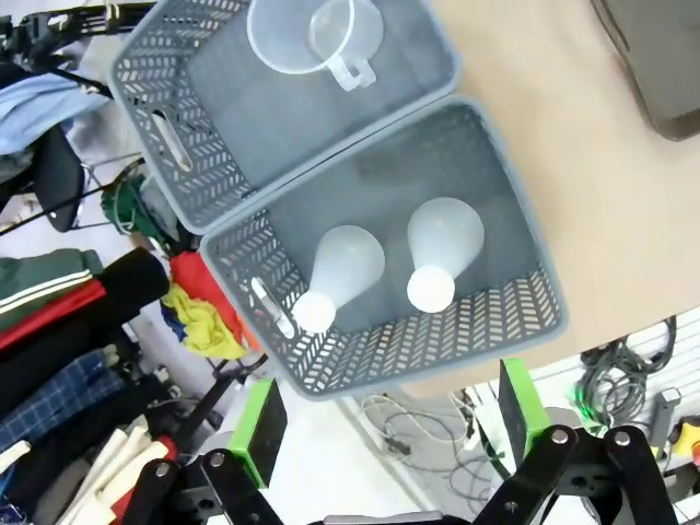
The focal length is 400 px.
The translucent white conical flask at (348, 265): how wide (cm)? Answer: A grasp on the translucent white conical flask at (348, 265) requires a jaw opening of about 6 cm.
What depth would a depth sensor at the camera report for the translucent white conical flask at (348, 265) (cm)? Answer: Along the camera's viewing axis, the translucent white conical flask at (348, 265) is 41 cm out.
